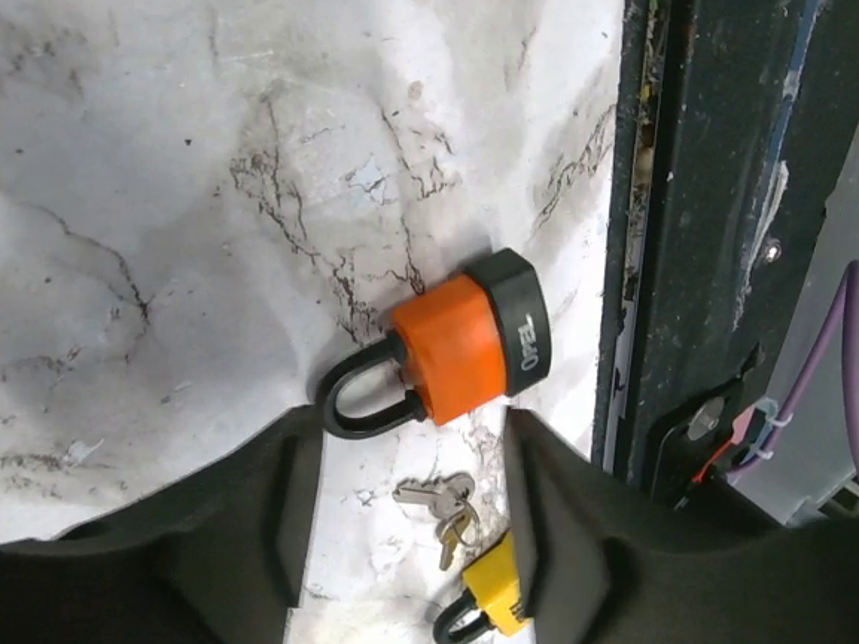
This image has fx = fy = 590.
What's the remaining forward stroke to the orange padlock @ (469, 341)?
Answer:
Something like 26 mm.
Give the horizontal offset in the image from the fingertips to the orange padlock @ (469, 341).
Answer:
Close to 15 mm right.
